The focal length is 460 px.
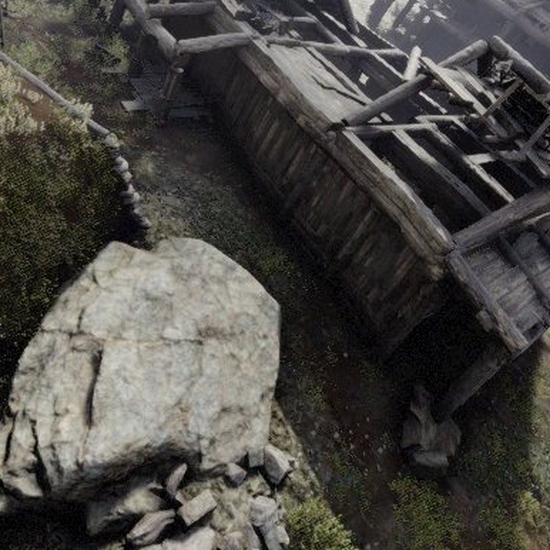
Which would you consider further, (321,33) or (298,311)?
(321,33)

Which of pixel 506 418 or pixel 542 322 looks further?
pixel 506 418

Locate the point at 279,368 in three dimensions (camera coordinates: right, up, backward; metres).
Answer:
(0.13, -2.17, -11.33)

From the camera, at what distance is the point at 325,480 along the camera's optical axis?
33.7 ft

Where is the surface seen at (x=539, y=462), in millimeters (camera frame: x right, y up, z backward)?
(7019, -4871, -12761)

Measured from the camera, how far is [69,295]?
31.6 feet

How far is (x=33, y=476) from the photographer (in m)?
7.69

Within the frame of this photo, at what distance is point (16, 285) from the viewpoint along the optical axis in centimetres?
870

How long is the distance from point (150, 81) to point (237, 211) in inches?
245

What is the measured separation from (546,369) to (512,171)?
6481 mm

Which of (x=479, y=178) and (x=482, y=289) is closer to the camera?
(x=482, y=289)

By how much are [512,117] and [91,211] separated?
10.7m

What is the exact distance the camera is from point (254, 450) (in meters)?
9.50

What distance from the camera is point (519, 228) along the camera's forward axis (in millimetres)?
12461

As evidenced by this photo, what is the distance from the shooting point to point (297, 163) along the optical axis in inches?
527

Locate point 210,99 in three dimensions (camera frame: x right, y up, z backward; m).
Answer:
(-2.34, 6.39, -15.81)

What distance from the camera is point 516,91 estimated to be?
11.5 meters

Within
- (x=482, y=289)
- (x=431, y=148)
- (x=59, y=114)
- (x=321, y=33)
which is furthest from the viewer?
(x=431, y=148)

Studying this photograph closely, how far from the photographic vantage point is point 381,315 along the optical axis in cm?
1231

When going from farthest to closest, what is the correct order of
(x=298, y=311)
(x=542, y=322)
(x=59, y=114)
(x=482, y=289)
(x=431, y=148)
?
(x=431, y=148) > (x=298, y=311) > (x=542, y=322) > (x=482, y=289) > (x=59, y=114)

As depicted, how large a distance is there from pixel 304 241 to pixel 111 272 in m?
5.90

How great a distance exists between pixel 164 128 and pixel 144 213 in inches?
153

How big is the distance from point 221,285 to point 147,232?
2.96 m
